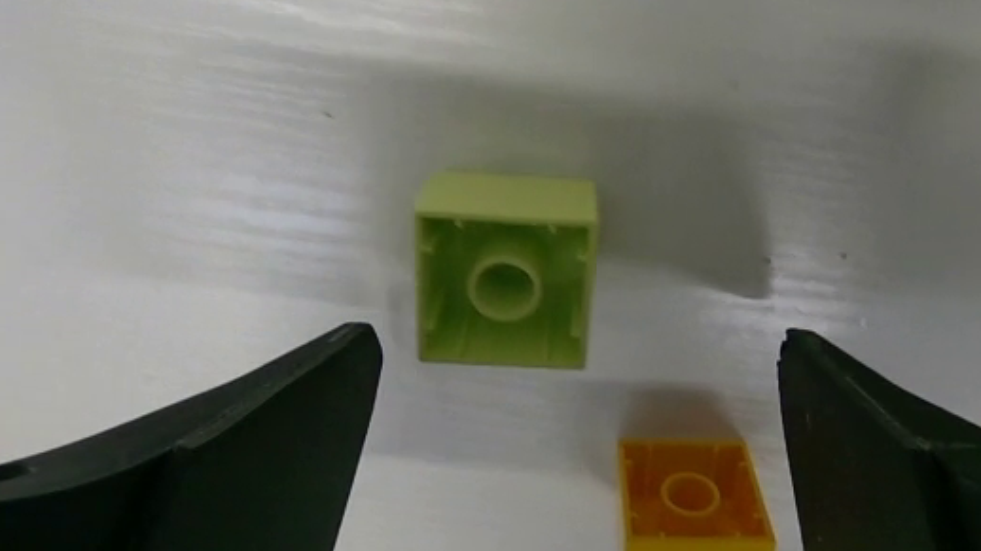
Operator: If paper is unrolled rightward across the image from beyond both, which of the orange-yellow lego @ (695, 519) or the small green brick @ (506, 245) vanishes under it second?
Robot: the orange-yellow lego
Operator: Moving a pointer leftward across the image, is the small green brick @ (506, 245) reached after the orange-yellow lego @ (695, 519)?
Robot: yes
Operator: Starting a slow downward pan at the top of the picture, which would a viewer see before the other: the small green brick @ (506, 245) or the orange-yellow lego @ (695, 519)?
Robot: the small green brick
